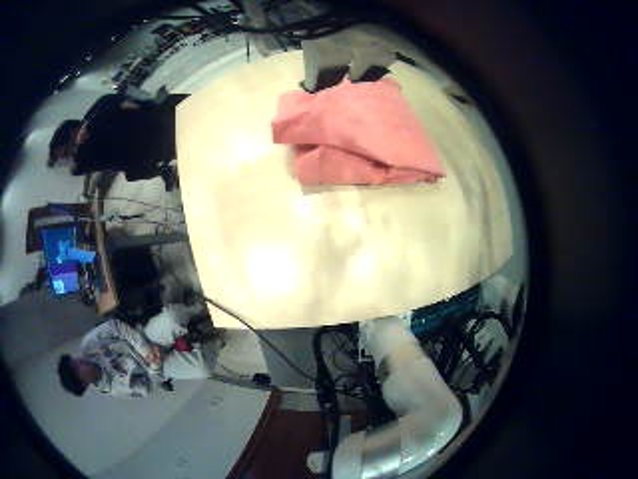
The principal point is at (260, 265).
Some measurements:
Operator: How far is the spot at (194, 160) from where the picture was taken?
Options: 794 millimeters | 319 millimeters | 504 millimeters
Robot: 319 millimeters
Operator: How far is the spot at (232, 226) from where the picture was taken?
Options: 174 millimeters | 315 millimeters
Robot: 315 millimeters
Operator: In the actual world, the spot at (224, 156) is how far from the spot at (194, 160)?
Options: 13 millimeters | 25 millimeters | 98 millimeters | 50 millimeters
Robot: 98 millimeters
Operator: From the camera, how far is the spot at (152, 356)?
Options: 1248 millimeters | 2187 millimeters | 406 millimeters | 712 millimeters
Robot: 712 millimeters
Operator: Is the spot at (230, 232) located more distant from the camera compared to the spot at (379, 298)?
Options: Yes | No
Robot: Yes
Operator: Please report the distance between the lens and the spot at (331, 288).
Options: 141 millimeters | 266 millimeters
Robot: 266 millimeters
